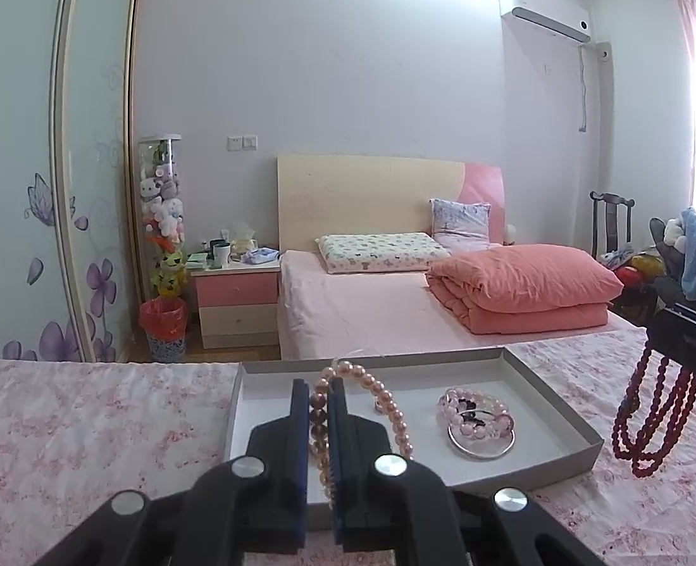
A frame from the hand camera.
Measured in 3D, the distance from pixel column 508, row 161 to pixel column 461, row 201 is 0.5 m.
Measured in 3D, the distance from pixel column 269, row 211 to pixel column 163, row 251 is 0.7 m.
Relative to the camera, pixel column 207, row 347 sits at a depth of 2.0 m.
